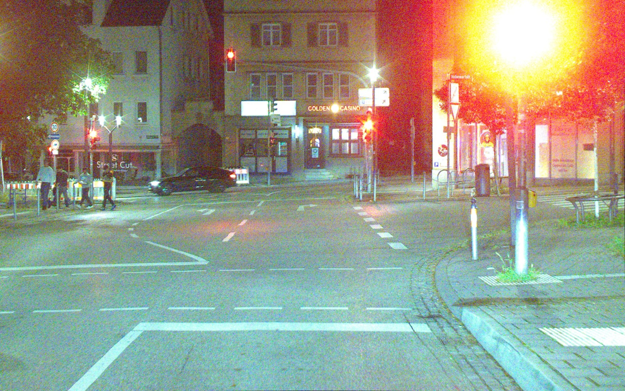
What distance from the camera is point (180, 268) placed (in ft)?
54.8

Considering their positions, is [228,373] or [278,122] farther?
[278,122]

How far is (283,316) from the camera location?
1146 centimetres

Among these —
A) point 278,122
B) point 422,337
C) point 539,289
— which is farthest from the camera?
point 278,122

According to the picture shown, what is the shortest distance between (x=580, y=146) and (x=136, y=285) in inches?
1380

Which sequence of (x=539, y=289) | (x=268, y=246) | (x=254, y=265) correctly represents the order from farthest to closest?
(x=268, y=246)
(x=254, y=265)
(x=539, y=289)

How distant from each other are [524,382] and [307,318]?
3750 mm

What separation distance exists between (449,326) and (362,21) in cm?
5891

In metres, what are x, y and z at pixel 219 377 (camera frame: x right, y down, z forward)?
(-0.66, 1.35, 8.14)

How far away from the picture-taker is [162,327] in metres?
10.5

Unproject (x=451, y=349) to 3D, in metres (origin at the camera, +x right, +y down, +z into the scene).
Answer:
(1.20, 1.34, 9.53)

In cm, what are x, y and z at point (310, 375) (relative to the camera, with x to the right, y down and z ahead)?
(0, 135, 825)

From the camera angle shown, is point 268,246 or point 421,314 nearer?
point 421,314

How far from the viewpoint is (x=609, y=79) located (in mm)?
11287

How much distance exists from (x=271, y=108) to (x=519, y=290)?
56608 millimetres

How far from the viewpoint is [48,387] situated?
777 cm

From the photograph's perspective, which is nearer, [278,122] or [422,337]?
[422,337]

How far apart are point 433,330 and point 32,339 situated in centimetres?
370

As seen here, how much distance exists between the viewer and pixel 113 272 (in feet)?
53.1

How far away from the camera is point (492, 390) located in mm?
7886

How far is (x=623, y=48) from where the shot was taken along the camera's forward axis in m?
9.94

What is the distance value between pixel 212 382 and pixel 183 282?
672 centimetres

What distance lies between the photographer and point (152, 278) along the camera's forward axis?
15016 millimetres
